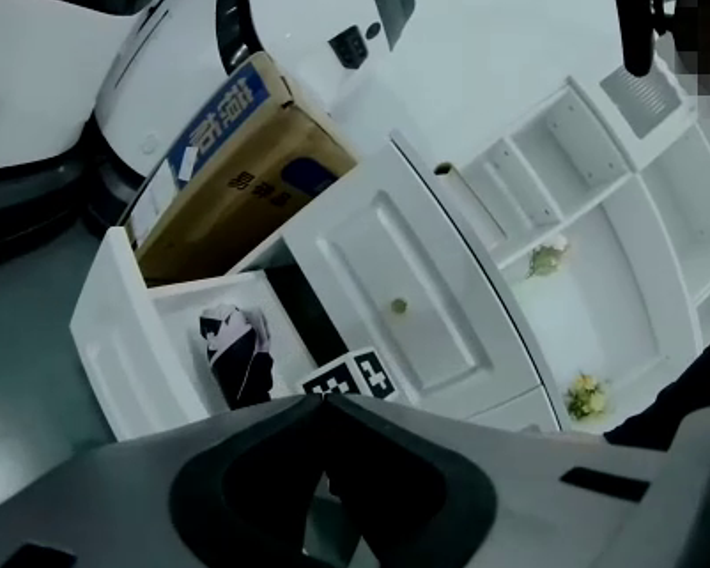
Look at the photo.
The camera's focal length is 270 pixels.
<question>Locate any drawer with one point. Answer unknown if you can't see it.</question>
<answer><137, 345></answer>
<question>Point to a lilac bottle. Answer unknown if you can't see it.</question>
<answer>unknown</answer>
